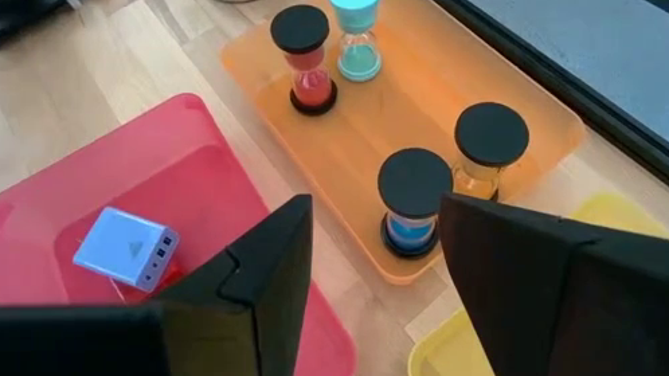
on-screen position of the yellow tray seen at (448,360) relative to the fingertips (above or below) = below
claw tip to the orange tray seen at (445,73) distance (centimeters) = 34.8
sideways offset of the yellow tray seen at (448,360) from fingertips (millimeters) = 65 to the right
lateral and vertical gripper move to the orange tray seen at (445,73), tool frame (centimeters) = 9.2 to the right, 3.4 down
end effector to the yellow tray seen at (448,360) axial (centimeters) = 13.8
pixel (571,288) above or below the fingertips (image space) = below
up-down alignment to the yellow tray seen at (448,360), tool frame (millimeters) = 199 down
